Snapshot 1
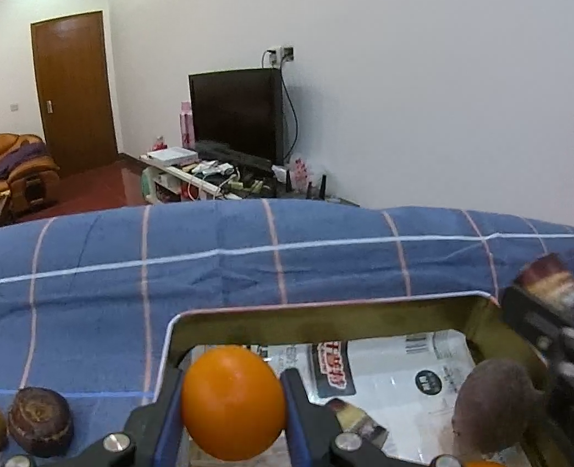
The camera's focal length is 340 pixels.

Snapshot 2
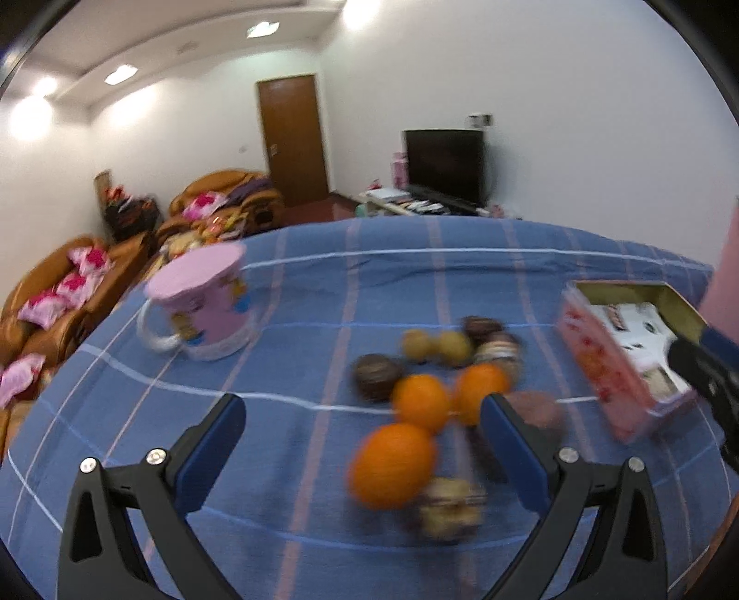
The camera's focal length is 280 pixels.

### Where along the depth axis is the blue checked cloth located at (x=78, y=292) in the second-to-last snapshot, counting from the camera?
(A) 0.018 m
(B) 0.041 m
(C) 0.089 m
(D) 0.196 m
(D)

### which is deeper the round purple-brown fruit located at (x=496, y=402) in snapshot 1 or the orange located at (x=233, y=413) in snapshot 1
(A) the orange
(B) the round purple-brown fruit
(B)

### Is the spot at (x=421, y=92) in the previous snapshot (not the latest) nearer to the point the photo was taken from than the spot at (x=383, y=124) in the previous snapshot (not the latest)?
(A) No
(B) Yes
(B)

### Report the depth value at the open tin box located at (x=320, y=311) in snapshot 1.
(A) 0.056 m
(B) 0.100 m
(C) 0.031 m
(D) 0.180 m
(D)

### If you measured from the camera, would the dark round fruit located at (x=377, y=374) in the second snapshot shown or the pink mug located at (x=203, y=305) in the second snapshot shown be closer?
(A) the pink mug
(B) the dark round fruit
(B)

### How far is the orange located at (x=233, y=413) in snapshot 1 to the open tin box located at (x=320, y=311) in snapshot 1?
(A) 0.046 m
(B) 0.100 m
(B)

